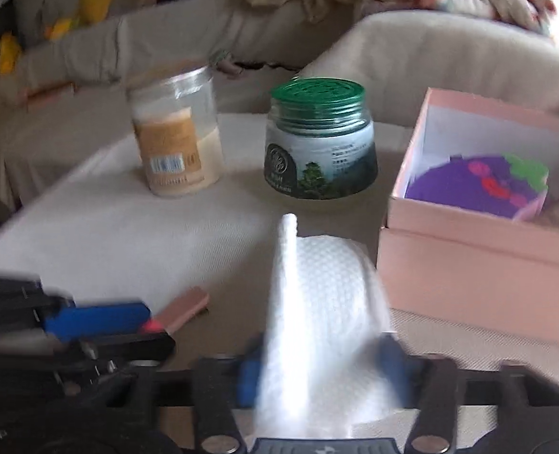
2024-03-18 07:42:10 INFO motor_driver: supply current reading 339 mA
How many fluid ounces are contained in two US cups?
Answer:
Two US cups contain 16 US fluid ounces.
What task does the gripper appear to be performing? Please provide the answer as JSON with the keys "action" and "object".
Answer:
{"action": "holding or grasping", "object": "white cloth-like item"}
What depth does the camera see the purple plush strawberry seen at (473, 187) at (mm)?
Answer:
195
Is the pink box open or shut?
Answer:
The pink box is open.
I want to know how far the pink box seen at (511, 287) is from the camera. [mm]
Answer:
140
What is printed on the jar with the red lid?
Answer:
The jar's lid is green, not red; a tree is pictured on its label.
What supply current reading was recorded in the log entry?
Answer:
339 mA
